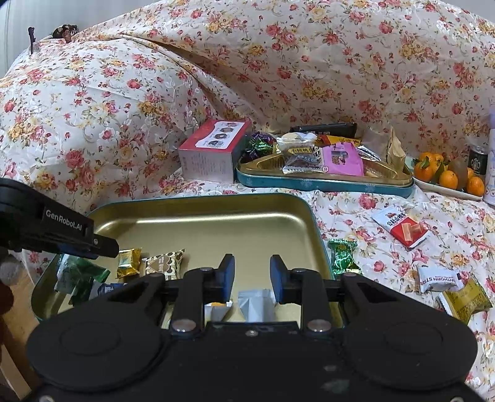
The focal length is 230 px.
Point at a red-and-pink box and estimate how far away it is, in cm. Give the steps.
Pixel: (210, 154)
Opposite edges: (180, 145), (242, 152)
Apparent size = sqrt((242 - 180)^2 + (152 - 145)^2) = 62 px
True size: about 10.9 cm
Depth = focal length * true size / apparent size = 230 * 10.9 / 62 = 40.4 cm
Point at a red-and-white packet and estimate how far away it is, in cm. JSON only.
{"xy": [392, 218], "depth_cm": 26.9}
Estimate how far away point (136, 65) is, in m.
0.34
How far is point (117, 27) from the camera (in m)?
0.40
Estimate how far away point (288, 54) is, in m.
0.37
